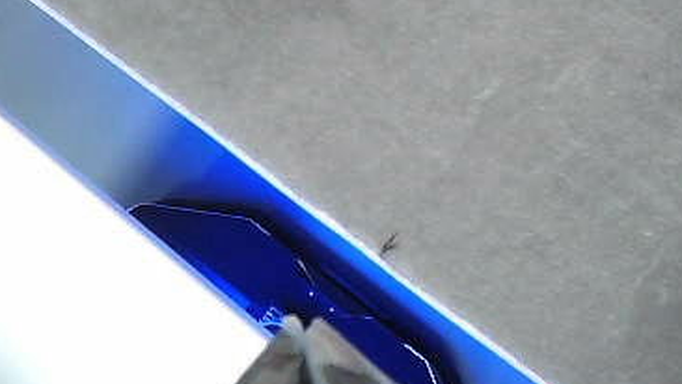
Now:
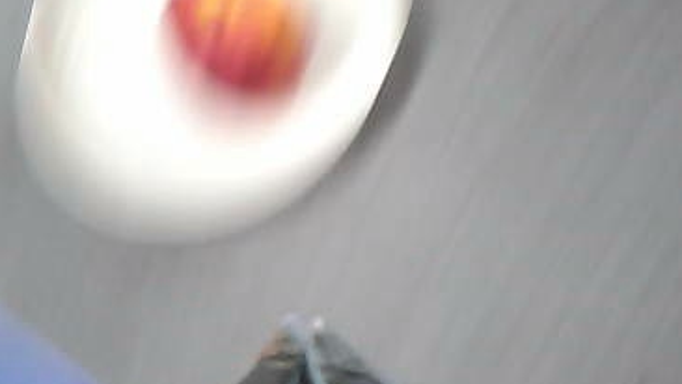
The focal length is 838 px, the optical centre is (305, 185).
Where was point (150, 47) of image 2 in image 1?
out of view
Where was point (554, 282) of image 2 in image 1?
out of view
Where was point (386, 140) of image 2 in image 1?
out of view
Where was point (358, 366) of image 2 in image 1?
on the gripper
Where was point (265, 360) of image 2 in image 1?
on the gripper
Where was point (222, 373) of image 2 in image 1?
[351, 91]
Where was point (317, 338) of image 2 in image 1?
on the gripper
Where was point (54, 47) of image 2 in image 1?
out of view
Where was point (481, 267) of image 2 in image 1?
out of view
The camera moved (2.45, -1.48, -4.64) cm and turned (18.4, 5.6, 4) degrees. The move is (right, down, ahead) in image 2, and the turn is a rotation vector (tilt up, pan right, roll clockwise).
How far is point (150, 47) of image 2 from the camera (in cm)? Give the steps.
Same point in image 1: out of view, so can't triangulate
Estimated depth ≈ 48.0 cm
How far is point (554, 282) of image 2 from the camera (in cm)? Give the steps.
Same point in image 1: out of view, so can't triangulate
Estimated depth ≈ 38.6 cm
